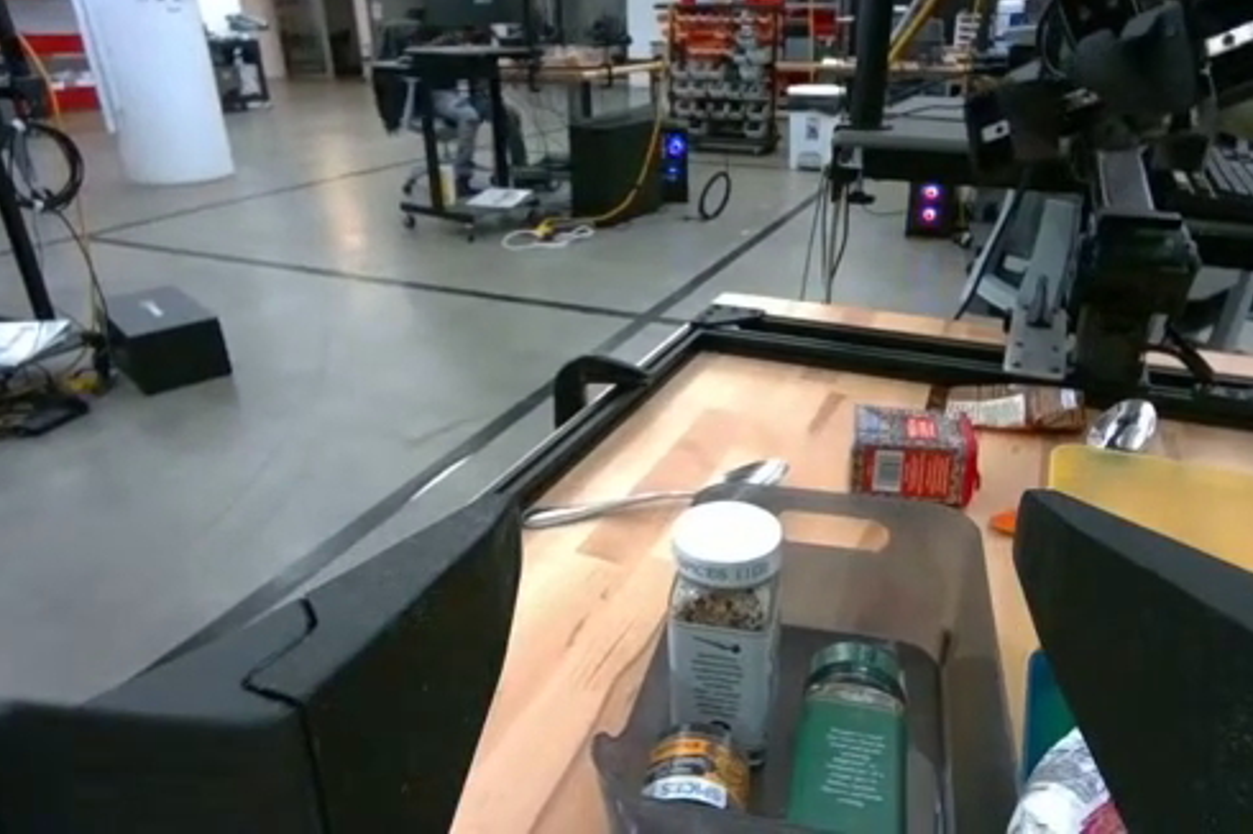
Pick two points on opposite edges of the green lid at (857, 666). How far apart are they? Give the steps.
Actual span ≈ 3.8 cm
Endpoints: (812, 660), (901, 672)
Span in the image = √((901 - 812)² + (672 - 660)²) = 90 px
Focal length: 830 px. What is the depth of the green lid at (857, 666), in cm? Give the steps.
Depth = focal length · actual span / span in the image = 830 · 3.8 / 90 = 35.0 cm
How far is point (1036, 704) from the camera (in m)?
0.312
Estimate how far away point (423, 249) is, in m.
4.256
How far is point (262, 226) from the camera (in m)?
4.646
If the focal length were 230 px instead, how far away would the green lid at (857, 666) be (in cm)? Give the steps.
Depth = focal length · actual span / span in the image = 230 · 3.8 / 90 = 9.7 cm
